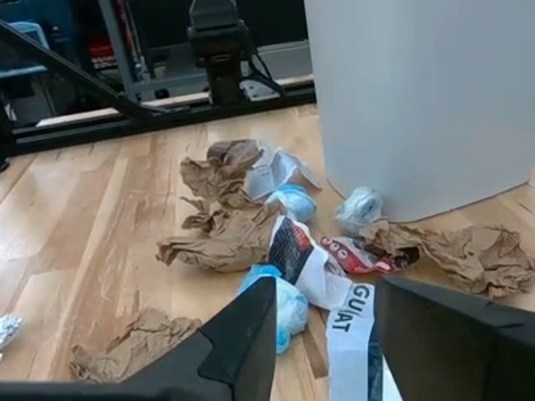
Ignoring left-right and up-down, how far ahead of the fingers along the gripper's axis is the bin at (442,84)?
24.4 cm
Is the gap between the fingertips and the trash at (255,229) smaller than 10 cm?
no
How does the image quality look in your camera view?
The picture is evenly lit but slightly soft, with fine details a little blurred.
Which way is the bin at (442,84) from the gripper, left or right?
right
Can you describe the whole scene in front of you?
Crumpled brown paper, pale blue wads and printed wrappers are scattered on a light wooden floor. A large pale curved object stands on the right, and a black metal frame runs across the back. Two dark gripper fingers reach in from the bottom.
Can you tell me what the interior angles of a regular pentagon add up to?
The interior angles of a regular pentagon add up to 540 degrees.
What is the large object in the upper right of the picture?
A smooth, pale grey-white bin or container
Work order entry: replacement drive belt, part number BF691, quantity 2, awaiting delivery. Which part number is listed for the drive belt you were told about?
The part number listed for the drive belt is BF691.
